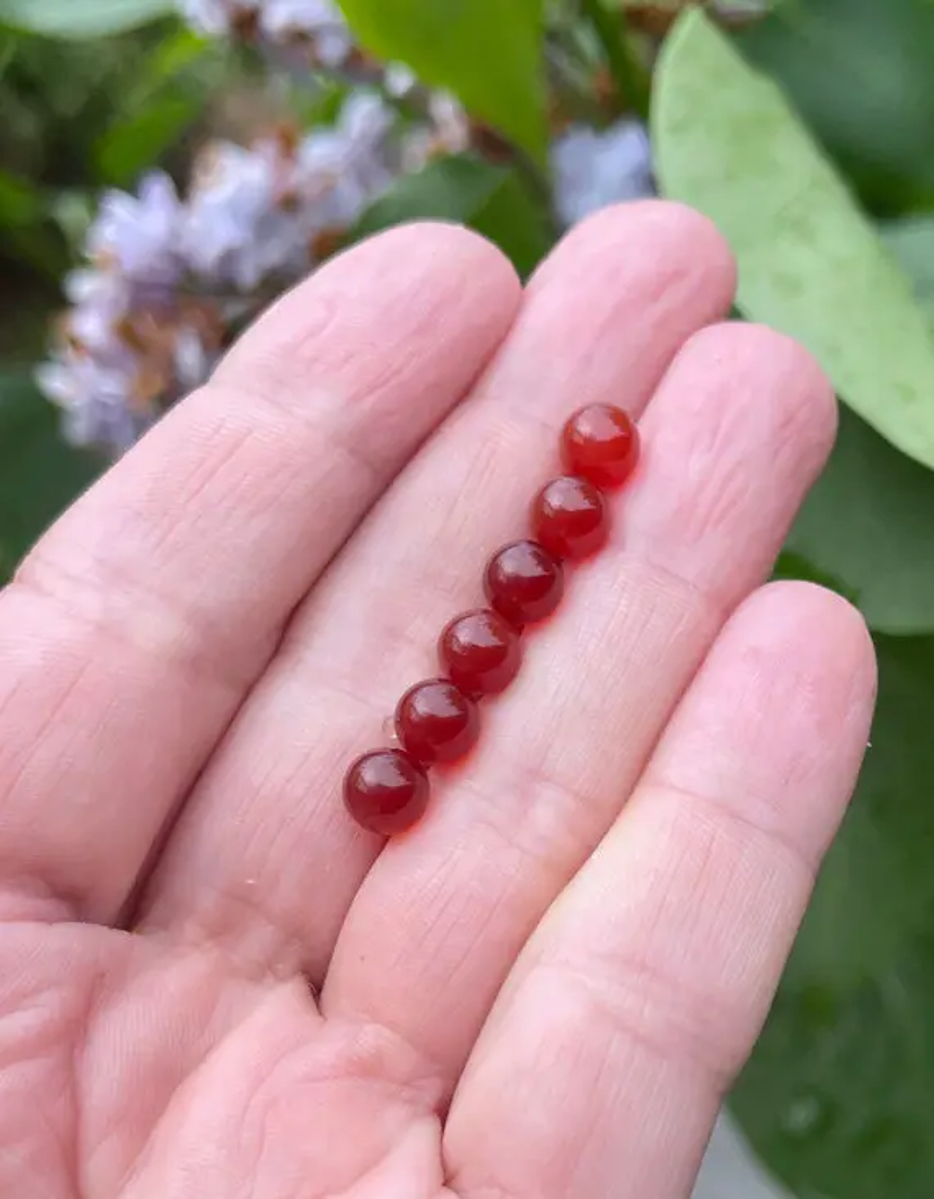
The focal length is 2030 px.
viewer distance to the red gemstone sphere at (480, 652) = 6.1 inches
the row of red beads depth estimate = 6.2 inches
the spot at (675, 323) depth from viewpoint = 6.5 inches
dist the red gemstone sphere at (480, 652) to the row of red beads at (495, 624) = 0.1 inches
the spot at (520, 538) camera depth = 6.5 inches
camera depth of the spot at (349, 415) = 6.3 inches
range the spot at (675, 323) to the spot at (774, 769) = 1.6 inches
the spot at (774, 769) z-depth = 5.7 inches
